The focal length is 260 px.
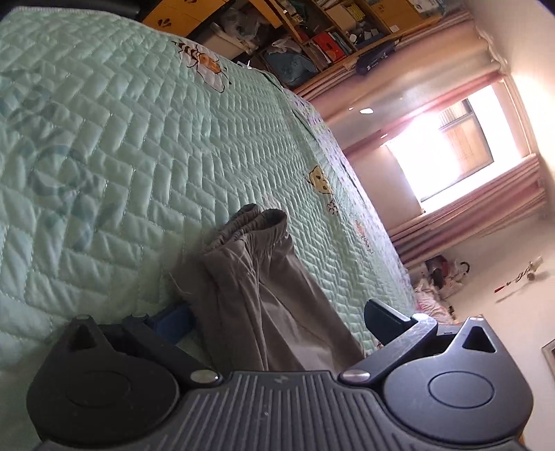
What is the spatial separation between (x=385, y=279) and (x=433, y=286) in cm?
202.0

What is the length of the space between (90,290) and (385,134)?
8.255 ft

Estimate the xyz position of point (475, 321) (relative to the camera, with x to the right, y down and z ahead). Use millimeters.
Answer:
(79, 33, 79)

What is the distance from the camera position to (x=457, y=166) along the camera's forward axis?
2.443 meters

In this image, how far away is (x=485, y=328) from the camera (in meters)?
0.072

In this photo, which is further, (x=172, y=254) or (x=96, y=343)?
(x=172, y=254)

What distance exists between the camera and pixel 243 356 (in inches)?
4.56

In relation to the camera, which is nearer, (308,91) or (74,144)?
(74,144)

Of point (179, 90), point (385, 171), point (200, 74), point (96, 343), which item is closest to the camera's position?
point (96, 343)

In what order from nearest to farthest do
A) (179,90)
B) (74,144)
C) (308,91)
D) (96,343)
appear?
(96,343), (74,144), (179,90), (308,91)

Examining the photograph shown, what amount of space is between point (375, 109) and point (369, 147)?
0.375 metres

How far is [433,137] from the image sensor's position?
2.241 m

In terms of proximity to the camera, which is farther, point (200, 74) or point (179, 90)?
point (200, 74)

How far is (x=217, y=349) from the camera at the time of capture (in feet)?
0.385

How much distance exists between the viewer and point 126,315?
0.088 metres

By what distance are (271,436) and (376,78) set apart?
2.505 metres

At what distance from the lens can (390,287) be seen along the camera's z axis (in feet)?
2.383

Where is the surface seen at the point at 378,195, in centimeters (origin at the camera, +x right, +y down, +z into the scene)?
(99.0, -44.6, 248.2)

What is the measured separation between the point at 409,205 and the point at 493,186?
102.6 cm

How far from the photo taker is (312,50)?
1.682 metres

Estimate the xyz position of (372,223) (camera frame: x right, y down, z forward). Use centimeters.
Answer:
(38.4, -6.9, 104.5)

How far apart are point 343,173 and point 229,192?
0.901 metres

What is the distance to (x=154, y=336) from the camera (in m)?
0.078
